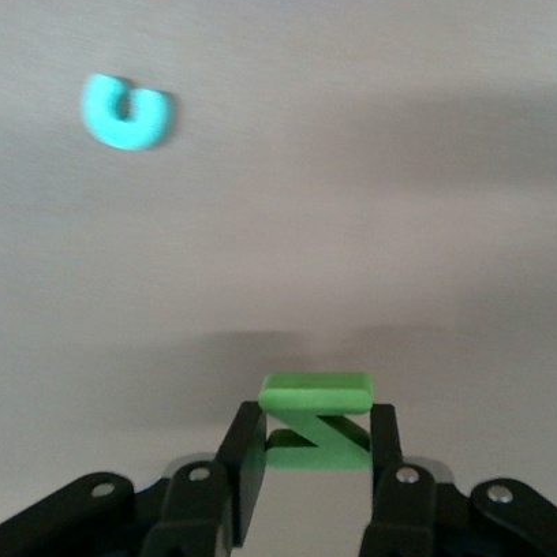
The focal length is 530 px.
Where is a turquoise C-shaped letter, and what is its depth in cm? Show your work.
Location: (141, 130)
Edge pixels: (82, 102), (167, 129)
Apparent size = √((167 − 82)² + (129 − 102)²) = 89 px
Actual size ≈ 2.8 cm
Depth = focal length × actual size ÷ apparent size = 530 × 2.8 ÷ 89 = 16.7 cm
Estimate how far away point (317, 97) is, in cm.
17.4
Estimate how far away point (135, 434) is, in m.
0.21
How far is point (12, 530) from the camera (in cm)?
10.2
